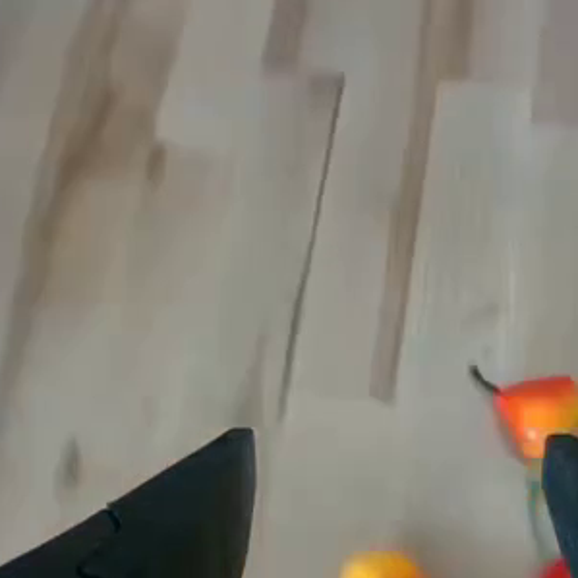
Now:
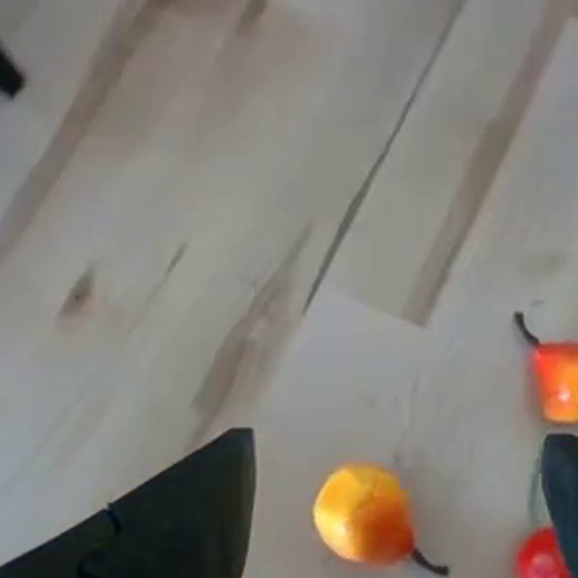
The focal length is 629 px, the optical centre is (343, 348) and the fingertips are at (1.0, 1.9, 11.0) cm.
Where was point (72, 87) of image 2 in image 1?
[12, 275]
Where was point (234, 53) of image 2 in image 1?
[150, 200]
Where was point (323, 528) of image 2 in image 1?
out of view
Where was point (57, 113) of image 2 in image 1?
[3, 301]
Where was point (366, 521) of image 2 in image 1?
out of view
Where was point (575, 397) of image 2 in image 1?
[542, 432]
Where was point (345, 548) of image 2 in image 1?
out of view
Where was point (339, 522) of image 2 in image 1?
out of view
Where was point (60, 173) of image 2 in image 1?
[23, 356]
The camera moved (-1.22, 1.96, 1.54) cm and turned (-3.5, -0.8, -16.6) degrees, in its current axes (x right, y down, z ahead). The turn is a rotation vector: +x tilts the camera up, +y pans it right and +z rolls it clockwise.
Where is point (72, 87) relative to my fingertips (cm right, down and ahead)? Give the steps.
In image 1: (12, 275)
Lens distortion: small
With the camera's turn undone = (12, 275) rotated by (3.5, 0.8, 16.6) degrees = (59, 146)
Parallax in y = 146 - 87 = 59 px
Pixels from centre = 146 - 348 = -202 px
Depth = (focal length * move down - pixels from centre * move ahead) / parallax = (629 * 1.96 - (-202) * 1.54) / 59 = (1232.84 - (-311.08)) / 59 = 1543.92 / 59 = 26.2 cm
Right of the camera: about -11.4 cm
Down from the camera: about -10.9 cm
From the fingertips = (right, down, depth) - fingertips = (-11.4, -10.9, 26.2) - (1.0, 1.9, 11.0) = (-12.4, -12.8, 15.2) cm
Would closing now pinch that exact spot? no
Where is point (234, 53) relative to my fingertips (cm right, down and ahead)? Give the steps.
In image 1: (150, 200)
Lens distortion: small
With the camera's turn undone = (150, 200) rotated by (3.5, 0.8, 16.6) degrees = (212, 111)
Parallax in y = 111 - 53 = 58 px
Pixels from centre = 111 - 348 = -237 px
Depth = (focal length * move down - pixels from centre * move ahead) / parallax = (629 * 1.96 - (-237) * 1.54) / 58 = (1232.84 - (-364.98)) / 58 = 1597.82 / 58 = 27.5 cm
Right of the camera: about -4.8 cm
Down from the camera: about -13.1 cm
From the fingertips = (right, down, depth) - fingertips = (-4.8, -13.1, 27.5) - (1.0, 1.9, 11.0) = (-5.8, -15.0, 16.5) cm
Would closing now pinch that exact spot? no
